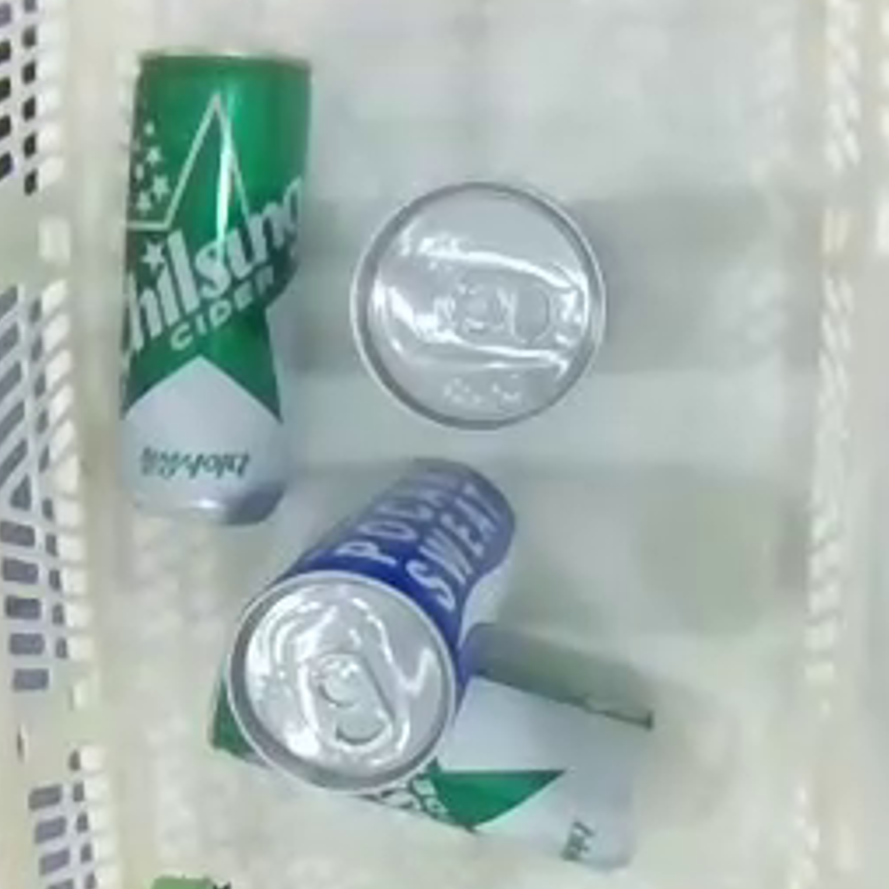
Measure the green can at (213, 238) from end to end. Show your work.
Physical size ≈ 13.0 cm
Edges: (198, 514), (224, 53)
Size in pixels = √((224 - 198)² + (514 - 53)²) = 462 px
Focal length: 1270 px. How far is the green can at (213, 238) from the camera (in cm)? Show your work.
Depth = focal length · physical size / size in pixels = 1270 · 13.0 / 462 = 35.7 cm
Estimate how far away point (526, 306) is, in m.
0.253
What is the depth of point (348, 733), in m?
0.267
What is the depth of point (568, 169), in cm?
36.6
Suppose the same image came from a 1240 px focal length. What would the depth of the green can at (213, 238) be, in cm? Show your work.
Depth = focal length · physical size / size in pixels = 1240 · 13.0 / 462 = 34.9 cm
